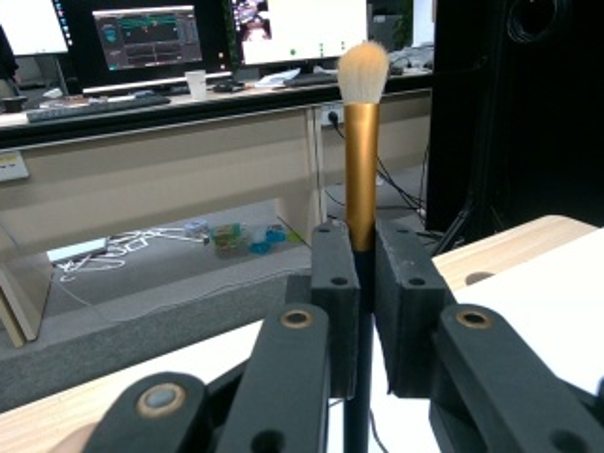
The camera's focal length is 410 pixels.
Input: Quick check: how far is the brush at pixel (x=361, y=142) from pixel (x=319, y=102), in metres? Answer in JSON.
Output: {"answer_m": 1.10}
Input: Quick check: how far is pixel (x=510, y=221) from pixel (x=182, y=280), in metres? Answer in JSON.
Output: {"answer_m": 1.37}
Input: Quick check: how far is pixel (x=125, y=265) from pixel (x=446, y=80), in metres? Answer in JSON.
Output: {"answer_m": 1.65}
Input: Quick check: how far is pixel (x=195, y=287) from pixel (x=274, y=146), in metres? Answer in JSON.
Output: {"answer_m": 0.70}
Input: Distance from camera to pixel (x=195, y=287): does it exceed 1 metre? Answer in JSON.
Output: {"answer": true}
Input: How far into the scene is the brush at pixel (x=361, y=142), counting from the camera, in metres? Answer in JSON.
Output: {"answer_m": 0.10}
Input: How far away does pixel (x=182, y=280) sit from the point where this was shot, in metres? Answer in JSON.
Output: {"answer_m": 1.86}
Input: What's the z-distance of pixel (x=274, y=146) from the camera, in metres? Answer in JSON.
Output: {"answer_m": 1.62}
